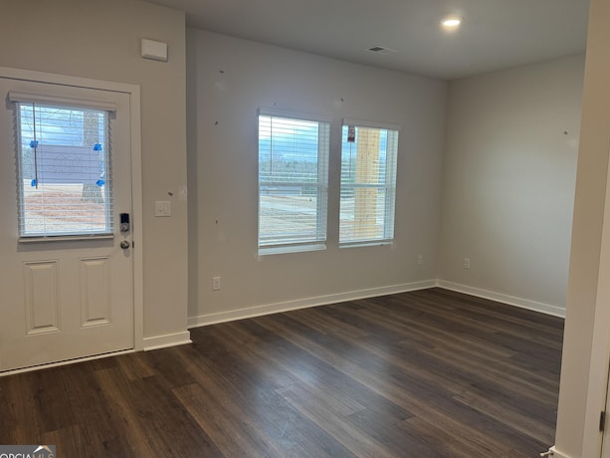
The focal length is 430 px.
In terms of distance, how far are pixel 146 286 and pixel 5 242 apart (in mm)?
1013

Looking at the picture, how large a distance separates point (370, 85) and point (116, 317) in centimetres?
365

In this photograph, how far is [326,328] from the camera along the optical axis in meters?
4.13

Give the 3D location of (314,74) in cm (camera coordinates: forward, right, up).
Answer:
(460, 11, 164)

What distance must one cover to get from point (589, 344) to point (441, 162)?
412cm

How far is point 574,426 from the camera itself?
2.08 metres

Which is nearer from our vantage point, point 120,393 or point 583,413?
point 583,413

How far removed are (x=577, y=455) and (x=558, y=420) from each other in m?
0.16

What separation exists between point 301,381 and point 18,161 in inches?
96.2

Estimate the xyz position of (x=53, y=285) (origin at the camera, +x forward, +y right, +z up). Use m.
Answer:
(3.11, -1.82, -0.41)

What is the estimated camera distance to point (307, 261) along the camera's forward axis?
4.77 m

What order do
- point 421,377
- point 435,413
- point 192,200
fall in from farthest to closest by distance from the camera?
point 192,200 > point 421,377 > point 435,413

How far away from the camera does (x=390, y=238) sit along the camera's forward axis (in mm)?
5459

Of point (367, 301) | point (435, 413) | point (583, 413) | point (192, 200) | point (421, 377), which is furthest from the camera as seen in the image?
point (367, 301)

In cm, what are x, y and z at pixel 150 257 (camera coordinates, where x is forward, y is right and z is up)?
(348, -125, -23)

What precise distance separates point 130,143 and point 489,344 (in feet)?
11.2

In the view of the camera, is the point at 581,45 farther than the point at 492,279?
No

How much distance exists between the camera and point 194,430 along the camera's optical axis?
2383 mm

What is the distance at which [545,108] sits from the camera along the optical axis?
15.4 feet

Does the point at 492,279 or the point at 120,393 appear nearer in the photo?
the point at 120,393

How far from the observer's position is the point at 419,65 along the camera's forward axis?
4899mm

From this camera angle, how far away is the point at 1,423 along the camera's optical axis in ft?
7.84

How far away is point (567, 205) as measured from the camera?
4568 mm
